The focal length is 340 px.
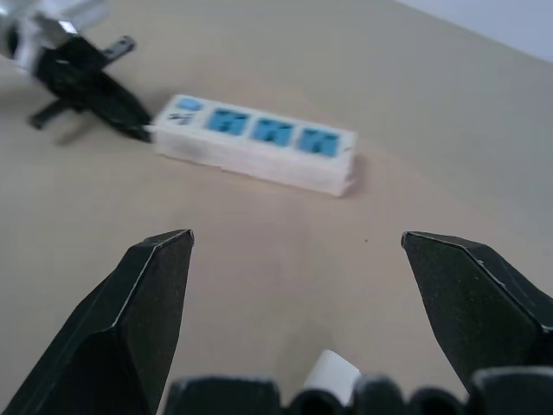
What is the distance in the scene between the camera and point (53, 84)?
0.940 feet

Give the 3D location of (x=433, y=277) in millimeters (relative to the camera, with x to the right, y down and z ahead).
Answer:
(40, 18, 87)

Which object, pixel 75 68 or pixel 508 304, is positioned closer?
pixel 508 304

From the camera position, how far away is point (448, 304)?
0.080 m

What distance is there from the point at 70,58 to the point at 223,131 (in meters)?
0.141

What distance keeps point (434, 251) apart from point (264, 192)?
0.226m

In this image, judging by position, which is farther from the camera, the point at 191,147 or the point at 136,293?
the point at 191,147

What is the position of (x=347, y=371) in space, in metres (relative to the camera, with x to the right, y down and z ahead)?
(0.043, 0.099, 0.206)

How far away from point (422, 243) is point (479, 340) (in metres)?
0.028

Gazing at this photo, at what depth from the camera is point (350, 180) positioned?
0.322 metres

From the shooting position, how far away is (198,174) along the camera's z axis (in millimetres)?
312

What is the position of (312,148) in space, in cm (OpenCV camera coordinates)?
(3.1, -5.0, 29.3)

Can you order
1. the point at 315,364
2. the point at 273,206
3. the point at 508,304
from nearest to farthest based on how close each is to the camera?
the point at 508,304, the point at 315,364, the point at 273,206

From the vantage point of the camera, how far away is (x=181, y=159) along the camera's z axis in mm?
319

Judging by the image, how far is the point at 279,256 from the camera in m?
0.263

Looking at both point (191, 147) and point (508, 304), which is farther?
point (191, 147)

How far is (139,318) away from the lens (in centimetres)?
6.4

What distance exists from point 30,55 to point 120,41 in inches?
3.09

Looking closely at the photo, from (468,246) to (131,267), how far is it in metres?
0.072

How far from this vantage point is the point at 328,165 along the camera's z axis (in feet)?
0.928

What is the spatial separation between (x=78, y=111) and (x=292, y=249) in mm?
246

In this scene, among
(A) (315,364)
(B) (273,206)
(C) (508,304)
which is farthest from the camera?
(B) (273,206)

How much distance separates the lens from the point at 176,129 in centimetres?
29.3
